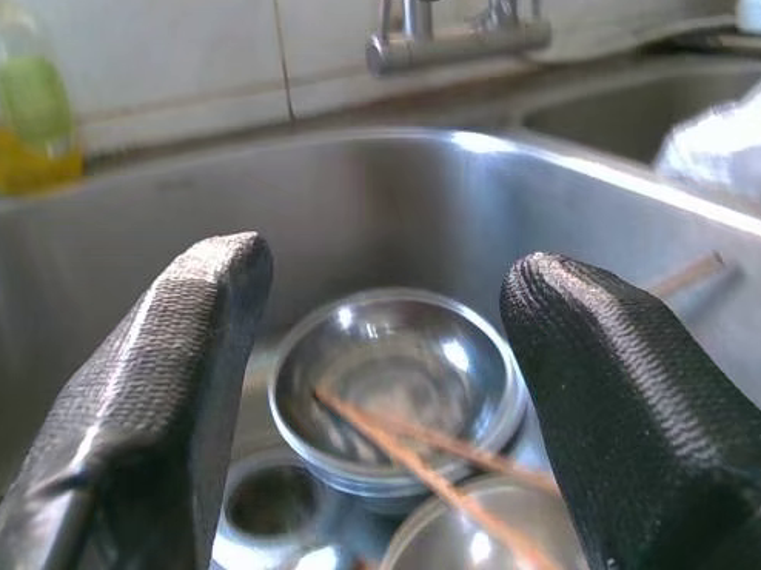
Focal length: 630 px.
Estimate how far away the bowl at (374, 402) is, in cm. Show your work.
True size ≈ 16.4 cm
Edges: (298, 454), (489, 324)
Apparent size = √((489 − 298)² + (454 − 324)²) = 231 px
Depth = focal length × true size ÷ apparent size = 630 × 16.4 ÷ 231 = 44.7 cm
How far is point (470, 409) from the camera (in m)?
0.43
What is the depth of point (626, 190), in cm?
37.4
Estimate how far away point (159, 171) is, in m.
0.50
